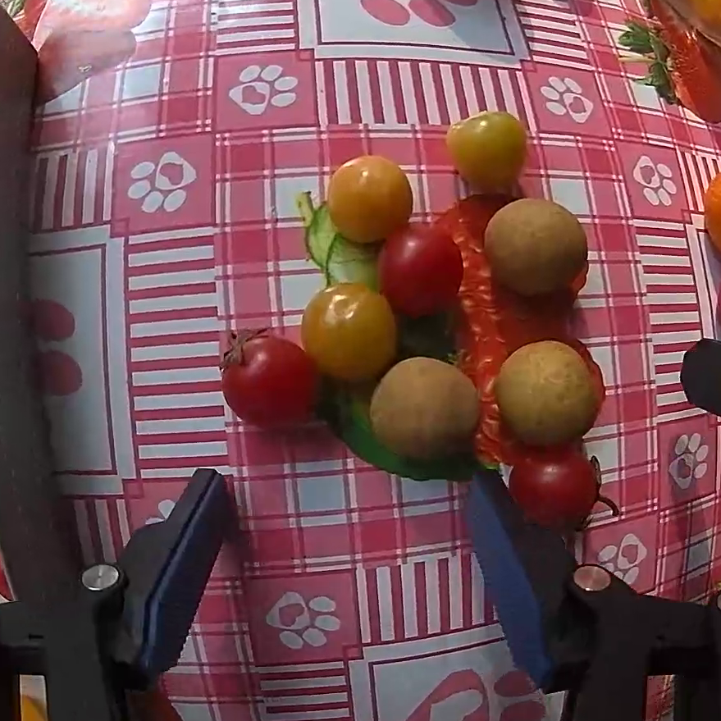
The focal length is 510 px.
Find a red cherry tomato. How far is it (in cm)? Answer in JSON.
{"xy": [422, 271], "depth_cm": 11.3}
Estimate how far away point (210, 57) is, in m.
0.130
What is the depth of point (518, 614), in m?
0.070
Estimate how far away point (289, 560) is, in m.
0.122
